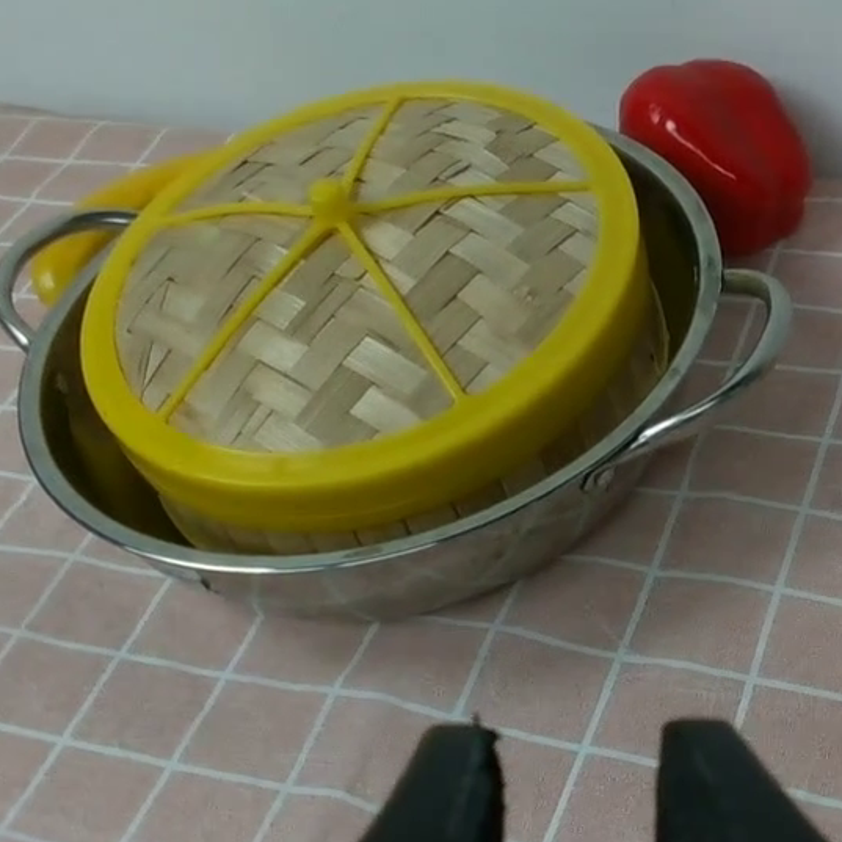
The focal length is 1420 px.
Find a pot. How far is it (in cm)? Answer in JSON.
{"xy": [436, 568], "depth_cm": 48.3}
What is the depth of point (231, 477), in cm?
48.7
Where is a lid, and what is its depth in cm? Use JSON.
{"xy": [373, 289], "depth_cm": 51.4}
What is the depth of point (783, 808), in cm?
9.6
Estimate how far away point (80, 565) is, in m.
0.591
